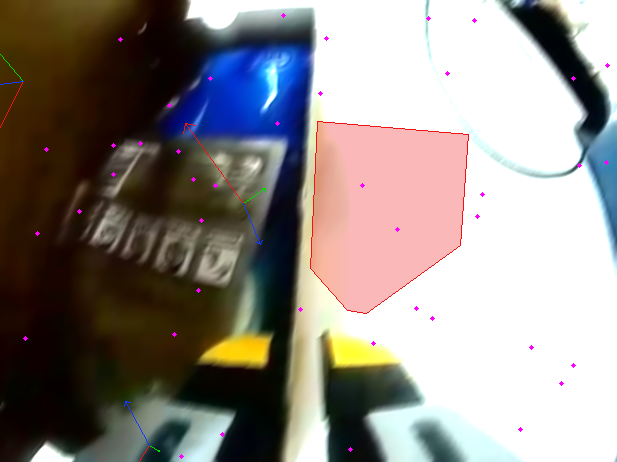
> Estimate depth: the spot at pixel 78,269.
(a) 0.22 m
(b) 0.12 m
(b) 0.12 m
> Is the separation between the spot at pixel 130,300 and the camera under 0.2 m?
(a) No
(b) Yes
(b) Yes
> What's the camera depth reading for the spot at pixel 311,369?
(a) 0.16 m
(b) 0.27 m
(a) 0.16 m
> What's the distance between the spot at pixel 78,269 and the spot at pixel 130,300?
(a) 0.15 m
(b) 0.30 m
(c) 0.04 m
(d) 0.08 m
(c) 0.04 m
